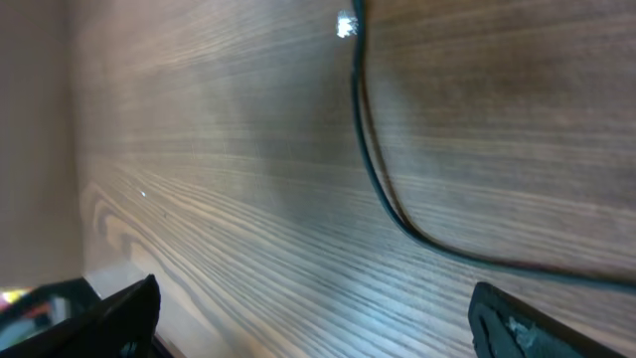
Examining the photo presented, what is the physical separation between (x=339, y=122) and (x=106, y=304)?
0.146 metres

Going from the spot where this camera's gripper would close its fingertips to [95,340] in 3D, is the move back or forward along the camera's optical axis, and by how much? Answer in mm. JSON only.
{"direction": "back", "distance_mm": 27}

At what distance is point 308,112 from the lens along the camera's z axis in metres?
0.207

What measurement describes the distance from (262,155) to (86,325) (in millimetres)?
183

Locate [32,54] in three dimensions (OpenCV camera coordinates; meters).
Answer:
(-0.540, -0.237, 0.610)

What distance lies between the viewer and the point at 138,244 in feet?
1.474

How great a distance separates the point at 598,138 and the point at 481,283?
0.240ft

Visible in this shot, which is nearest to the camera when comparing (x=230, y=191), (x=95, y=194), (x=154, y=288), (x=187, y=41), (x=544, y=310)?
(x=154, y=288)

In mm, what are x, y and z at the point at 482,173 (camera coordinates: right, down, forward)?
(73, -2, 140)

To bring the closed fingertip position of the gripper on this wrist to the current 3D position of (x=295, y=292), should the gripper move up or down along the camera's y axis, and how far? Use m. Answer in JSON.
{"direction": "down", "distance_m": 0.047}

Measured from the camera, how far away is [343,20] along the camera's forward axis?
183 mm

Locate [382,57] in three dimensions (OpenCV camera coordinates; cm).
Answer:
(3.5, -6.3, 16.8)

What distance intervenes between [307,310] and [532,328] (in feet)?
0.574

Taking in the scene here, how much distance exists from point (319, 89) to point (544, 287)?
150 mm

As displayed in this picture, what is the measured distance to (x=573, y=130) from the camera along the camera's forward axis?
11.7cm

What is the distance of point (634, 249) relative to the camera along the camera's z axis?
4.30 inches

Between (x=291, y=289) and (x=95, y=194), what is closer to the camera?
(x=291, y=289)

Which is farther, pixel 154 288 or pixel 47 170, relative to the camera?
pixel 47 170

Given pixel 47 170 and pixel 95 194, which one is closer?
pixel 95 194

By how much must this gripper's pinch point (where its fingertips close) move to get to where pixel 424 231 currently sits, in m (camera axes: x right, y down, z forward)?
(0.055, -0.008, 0.065)

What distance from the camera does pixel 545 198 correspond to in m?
0.125

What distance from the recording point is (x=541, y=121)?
0.124m

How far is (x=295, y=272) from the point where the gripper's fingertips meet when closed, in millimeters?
139

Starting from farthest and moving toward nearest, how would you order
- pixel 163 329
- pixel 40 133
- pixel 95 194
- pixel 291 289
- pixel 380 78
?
pixel 40 133, pixel 95 194, pixel 163 329, pixel 291 289, pixel 380 78

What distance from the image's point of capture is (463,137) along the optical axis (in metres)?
0.144

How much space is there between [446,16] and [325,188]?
112mm

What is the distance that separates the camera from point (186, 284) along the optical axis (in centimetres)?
35.4
